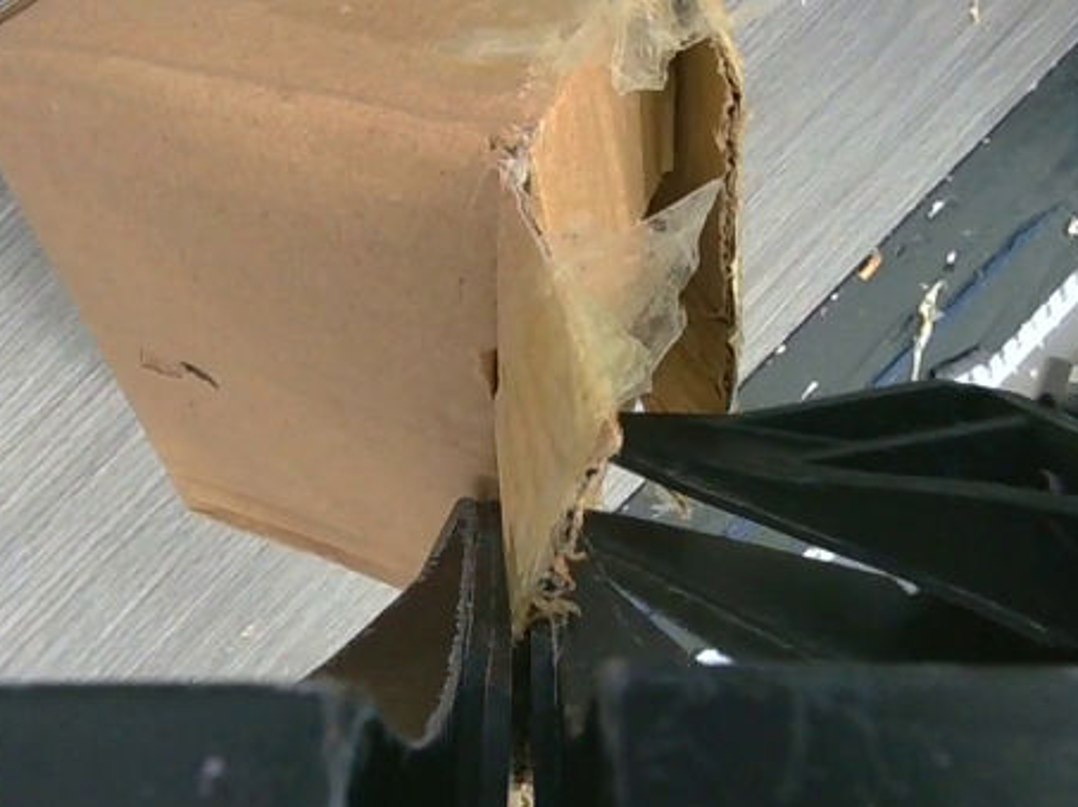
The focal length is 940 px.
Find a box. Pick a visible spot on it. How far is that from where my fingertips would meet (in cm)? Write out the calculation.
Where the fingertips would meet: at (516, 519), depth ≈ 14.9 cm
Box: at (362, 151), depth ≈ 11.3 cm
Forward = object depth - fingertip depth = 11.3 - 14.9 = -3.6 cm
Right of the fingertips ≈ -1.8 cm
Down from the fingertips ≈ -4.9 cm
Total distance = √(forward² + right² + down²) = √((-3.6)² + (-1.8)² + (-4.9)²) = 6.3 cm
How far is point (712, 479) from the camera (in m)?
0.16
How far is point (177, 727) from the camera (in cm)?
3.3
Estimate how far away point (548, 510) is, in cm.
10.8
